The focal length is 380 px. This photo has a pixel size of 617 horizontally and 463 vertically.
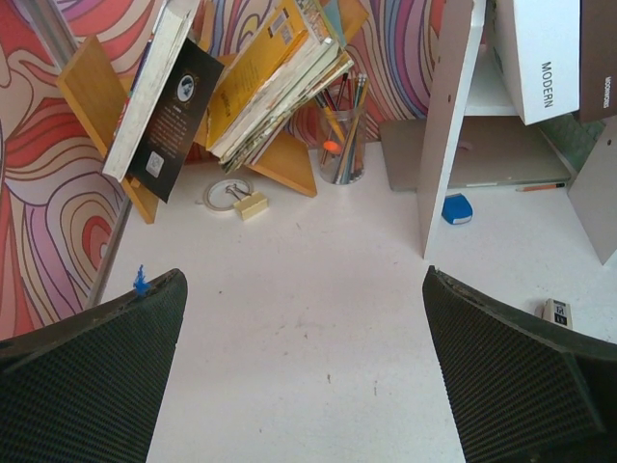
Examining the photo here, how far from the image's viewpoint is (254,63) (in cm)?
53.9

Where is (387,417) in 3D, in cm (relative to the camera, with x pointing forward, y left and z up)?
(42.1, -8.8, -20.8)

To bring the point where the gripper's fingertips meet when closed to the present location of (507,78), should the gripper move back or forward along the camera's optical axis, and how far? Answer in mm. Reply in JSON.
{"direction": "forward", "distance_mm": 201}

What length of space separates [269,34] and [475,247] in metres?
0.43

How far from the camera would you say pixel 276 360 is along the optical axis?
0.48 meters

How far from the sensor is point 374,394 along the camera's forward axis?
0.44 meters

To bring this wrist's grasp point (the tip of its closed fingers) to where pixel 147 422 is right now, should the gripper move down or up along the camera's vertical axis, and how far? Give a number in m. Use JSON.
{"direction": "down", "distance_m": 0.039}

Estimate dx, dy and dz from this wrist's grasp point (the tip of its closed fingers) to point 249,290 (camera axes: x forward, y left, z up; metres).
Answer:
(0.404, 0.085, -0.069)

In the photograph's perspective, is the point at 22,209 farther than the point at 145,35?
No

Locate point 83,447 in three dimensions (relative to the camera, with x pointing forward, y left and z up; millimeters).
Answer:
(82, 49, -47)

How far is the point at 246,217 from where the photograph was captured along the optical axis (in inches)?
25.54

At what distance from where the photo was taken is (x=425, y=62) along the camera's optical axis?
0.72 m

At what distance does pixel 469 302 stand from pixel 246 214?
56.2 centimetres

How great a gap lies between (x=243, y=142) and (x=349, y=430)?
1.239 feet

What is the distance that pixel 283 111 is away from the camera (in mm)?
478

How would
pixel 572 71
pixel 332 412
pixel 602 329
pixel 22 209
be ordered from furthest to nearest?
pixel 22 209, pixel 602 329, pixel 332 412, pixel 572 71

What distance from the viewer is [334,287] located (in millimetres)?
543

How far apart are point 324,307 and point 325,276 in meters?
0.05

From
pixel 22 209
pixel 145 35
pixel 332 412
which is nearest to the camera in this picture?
pixel 332 412

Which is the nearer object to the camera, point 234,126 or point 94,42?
point 234,126

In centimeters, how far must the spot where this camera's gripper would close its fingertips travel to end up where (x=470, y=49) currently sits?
29.6

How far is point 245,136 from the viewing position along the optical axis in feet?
1.66

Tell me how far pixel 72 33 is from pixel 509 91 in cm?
66.9

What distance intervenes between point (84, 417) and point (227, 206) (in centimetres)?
60.2

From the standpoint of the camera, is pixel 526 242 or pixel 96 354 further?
pixel 526 242

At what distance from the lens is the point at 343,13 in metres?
0.51

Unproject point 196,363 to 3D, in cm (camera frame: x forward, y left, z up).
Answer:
(48.6, 14.5, -17.0)
